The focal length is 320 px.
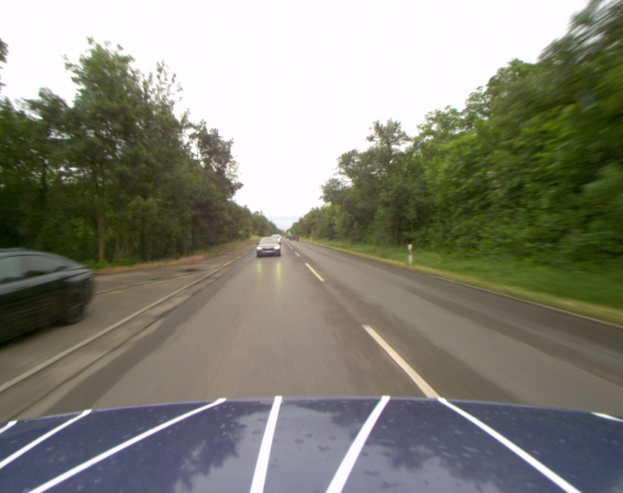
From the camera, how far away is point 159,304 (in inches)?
304

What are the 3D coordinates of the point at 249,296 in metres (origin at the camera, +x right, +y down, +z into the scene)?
(-1.79, 1.39, 8.77)

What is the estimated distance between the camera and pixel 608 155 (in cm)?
1083

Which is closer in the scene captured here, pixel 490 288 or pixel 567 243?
pixel 490 288

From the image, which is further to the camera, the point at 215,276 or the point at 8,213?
the point at 8,213

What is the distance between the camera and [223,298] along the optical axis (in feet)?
28.0

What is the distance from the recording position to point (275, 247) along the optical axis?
75.5 feet

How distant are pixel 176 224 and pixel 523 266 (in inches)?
669

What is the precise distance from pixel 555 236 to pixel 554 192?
1731 millimetres

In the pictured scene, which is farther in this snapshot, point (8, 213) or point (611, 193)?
point (8, 213)

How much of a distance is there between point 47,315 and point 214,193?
19284mm

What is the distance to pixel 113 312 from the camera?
6803 mm

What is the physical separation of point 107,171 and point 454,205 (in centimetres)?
2092

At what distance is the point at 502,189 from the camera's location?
15.6m

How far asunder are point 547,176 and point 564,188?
4.24 feet

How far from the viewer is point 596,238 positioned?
10857 mm

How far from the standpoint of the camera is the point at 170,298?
857 centimetres

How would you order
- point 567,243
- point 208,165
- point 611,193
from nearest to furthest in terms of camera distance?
point 611,193 < point 567,243 < point 208,165

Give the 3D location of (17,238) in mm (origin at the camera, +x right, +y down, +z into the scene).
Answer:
(-19037, -529, 18644)

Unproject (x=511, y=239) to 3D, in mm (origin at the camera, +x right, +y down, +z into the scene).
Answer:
(8068, -325, 14008)

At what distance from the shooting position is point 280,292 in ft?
30.5

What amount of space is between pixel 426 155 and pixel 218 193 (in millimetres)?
15995

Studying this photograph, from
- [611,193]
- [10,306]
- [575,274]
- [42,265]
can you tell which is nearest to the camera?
[10,306]
